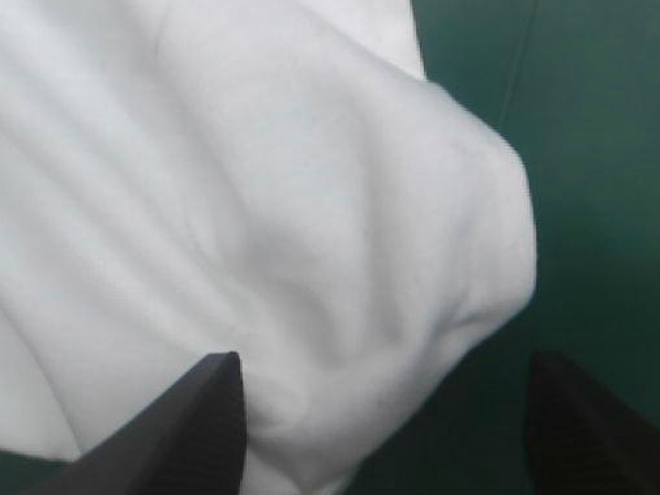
Operator: State the gripper-frame displacement from the fingertips to the fabric @ [213, 159]. I need it in cm.
Robot: Left: 3.3 cm, up: 4.1 cm, forward: 2.1 cm.
